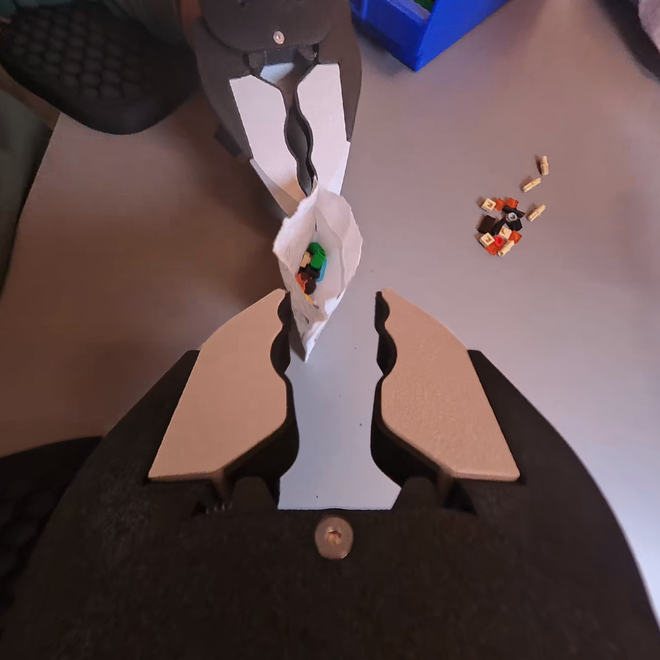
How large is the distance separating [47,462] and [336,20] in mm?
295

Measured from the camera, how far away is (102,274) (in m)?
0.232

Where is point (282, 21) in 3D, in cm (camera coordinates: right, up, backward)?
(-2.5, 16.6, -16.2)

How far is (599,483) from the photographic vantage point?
20.6cm

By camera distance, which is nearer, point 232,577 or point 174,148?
point 232,577

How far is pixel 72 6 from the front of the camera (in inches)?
10.60

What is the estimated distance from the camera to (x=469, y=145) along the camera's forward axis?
26.8 cm

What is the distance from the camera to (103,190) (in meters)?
0.249

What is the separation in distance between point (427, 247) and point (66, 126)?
0.314 m

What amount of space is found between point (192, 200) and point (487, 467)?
0.869ft

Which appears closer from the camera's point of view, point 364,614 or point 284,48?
point 364,614

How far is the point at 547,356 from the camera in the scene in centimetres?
22.5

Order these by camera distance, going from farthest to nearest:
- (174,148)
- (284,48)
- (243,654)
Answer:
(174,148) → (284,48) → (243,654)

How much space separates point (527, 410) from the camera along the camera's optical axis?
0.248 feet

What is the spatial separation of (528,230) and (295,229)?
0.199m

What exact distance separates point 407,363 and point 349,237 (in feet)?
0.300

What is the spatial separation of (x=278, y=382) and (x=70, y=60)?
0.352 metres

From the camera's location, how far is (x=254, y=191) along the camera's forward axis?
252 mm

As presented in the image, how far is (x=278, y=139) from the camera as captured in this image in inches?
7.14

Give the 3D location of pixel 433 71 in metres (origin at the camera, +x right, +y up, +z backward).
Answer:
(0.099, 0.245, -0.287)

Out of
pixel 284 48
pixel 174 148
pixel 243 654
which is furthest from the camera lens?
pixel 174 148

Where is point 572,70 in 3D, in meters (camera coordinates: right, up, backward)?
(0.236, 0.252, -0.292)
